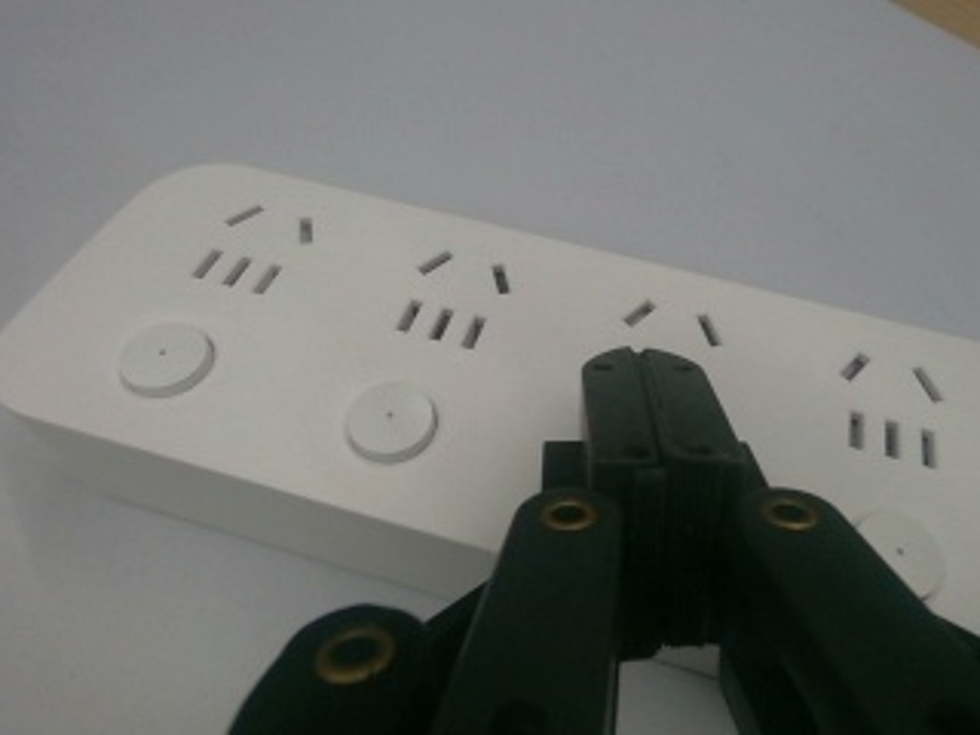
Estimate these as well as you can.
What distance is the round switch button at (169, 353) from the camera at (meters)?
0.115
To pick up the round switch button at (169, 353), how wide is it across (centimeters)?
1.6
